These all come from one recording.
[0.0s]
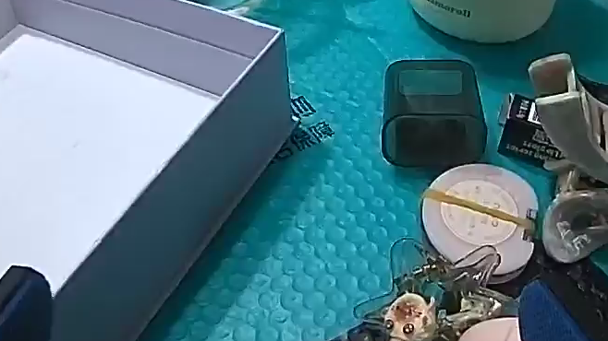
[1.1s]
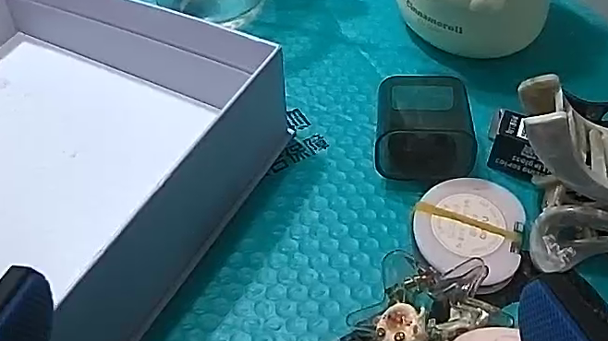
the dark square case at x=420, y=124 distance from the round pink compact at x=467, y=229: 5 cm.
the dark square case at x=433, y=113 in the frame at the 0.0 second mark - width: 4 cm.
